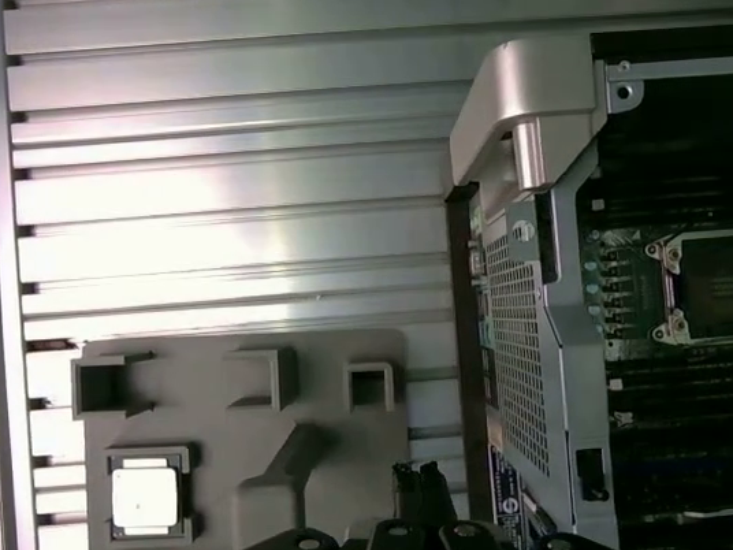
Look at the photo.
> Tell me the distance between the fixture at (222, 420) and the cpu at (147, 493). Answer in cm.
The distance is about 6.5 centimeters.
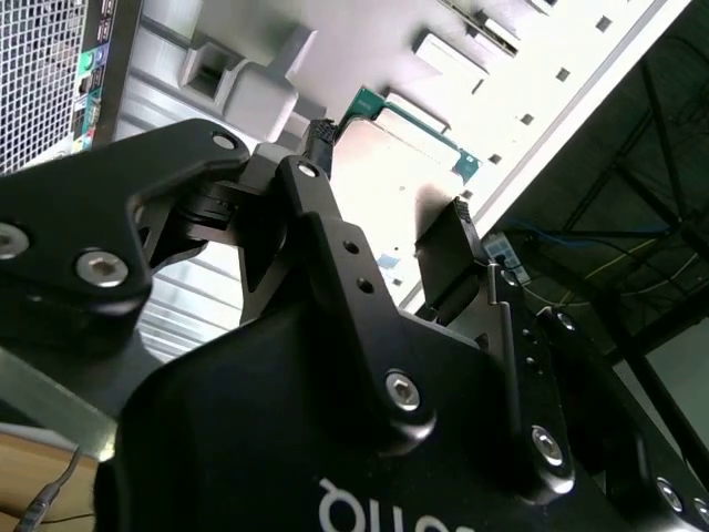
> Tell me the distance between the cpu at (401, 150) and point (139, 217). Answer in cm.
The distance is about 8.6 centimeters.
